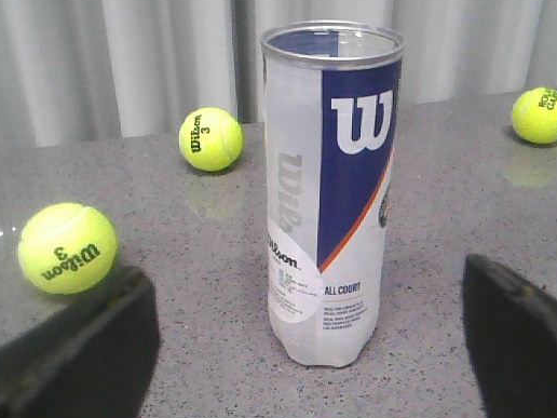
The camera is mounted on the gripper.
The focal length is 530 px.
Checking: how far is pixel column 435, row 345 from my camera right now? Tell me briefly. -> The depth is 370mm.
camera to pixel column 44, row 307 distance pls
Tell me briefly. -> Close to 414mm.
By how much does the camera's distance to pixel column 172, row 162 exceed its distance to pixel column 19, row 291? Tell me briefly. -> That's about 184mm.
